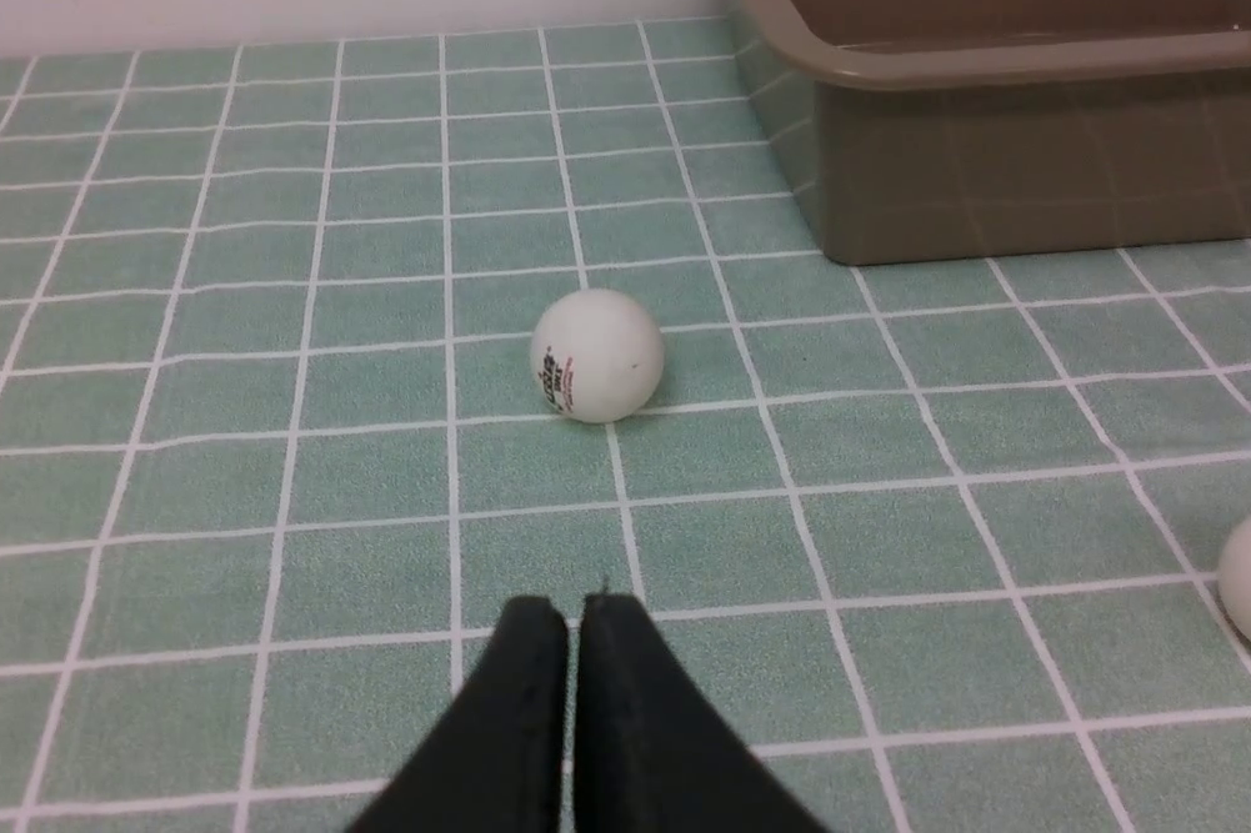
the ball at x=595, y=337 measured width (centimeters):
3.8
